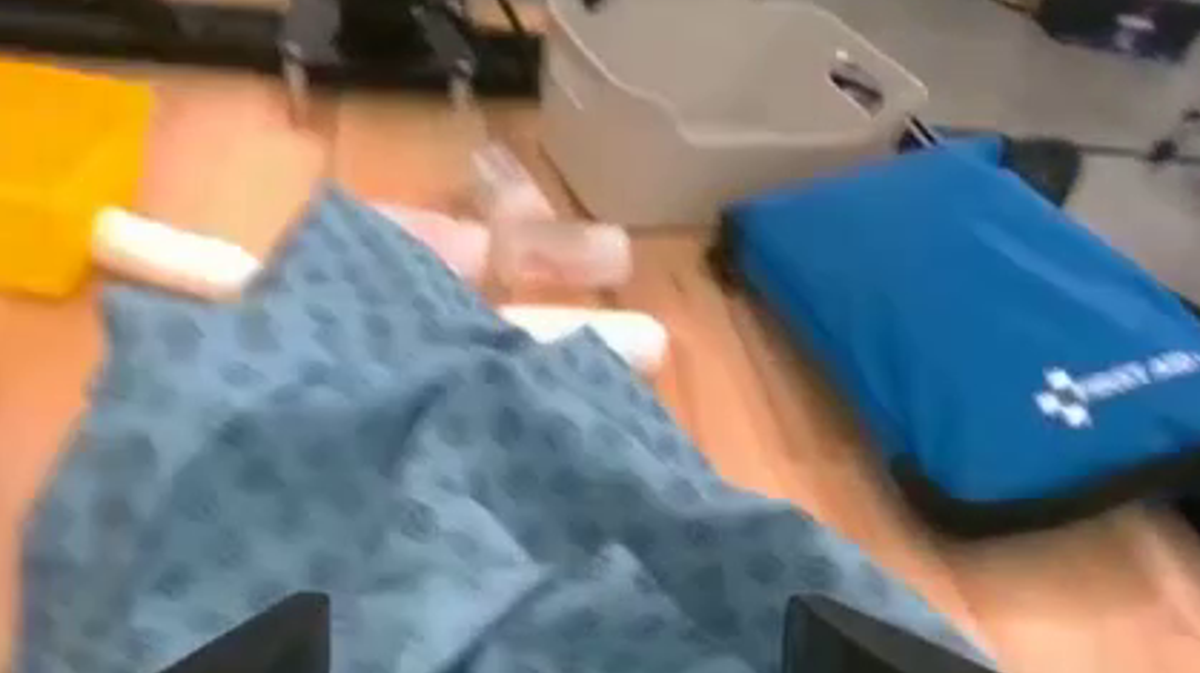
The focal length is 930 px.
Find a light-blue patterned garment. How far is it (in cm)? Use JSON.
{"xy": [342, 445], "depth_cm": 22.3}
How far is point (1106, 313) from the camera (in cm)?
38.0
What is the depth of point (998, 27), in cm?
362.4
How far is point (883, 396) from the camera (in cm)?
38.5
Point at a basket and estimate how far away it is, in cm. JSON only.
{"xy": [726, 95], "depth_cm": 61.1}
